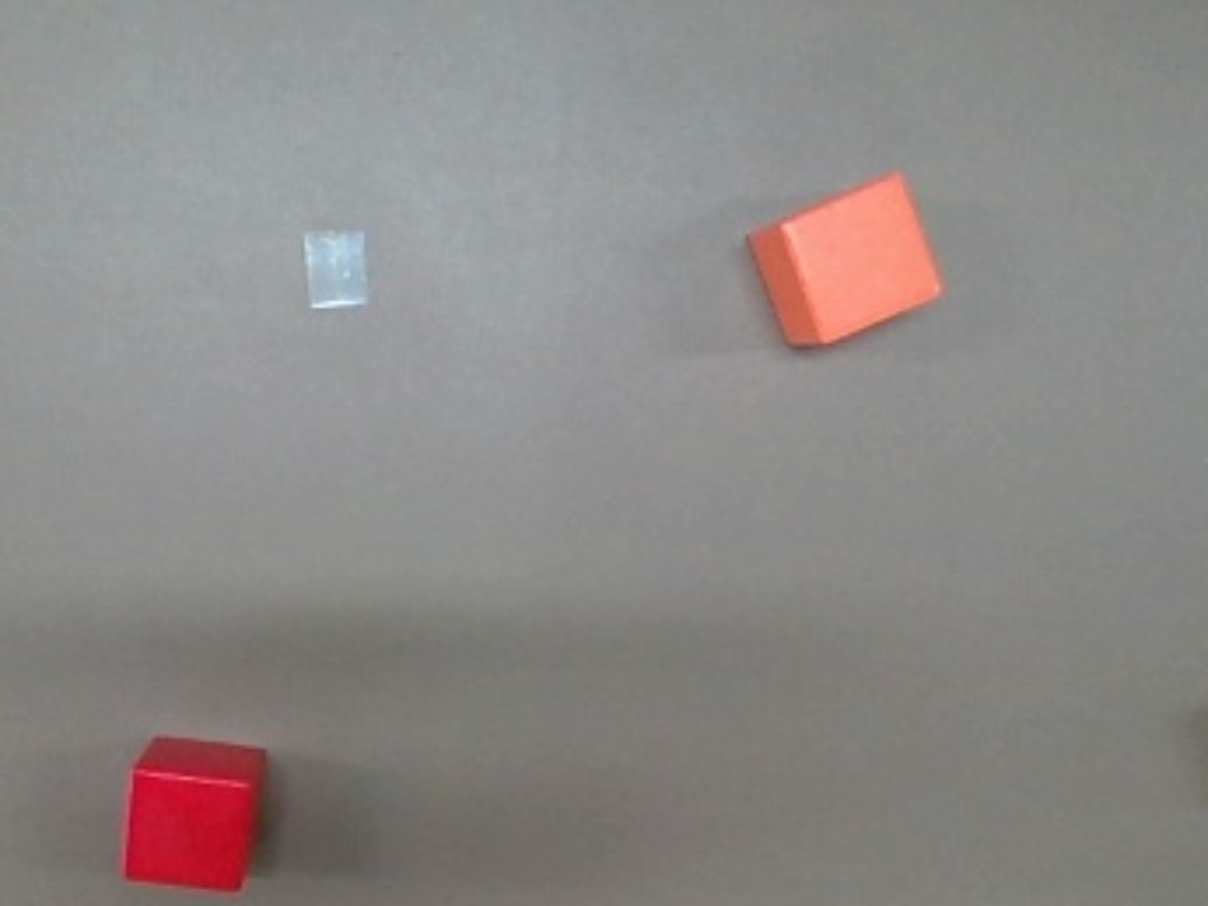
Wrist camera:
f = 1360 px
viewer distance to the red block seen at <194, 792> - 0.55 m.
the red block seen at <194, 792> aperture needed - 0.05 m.
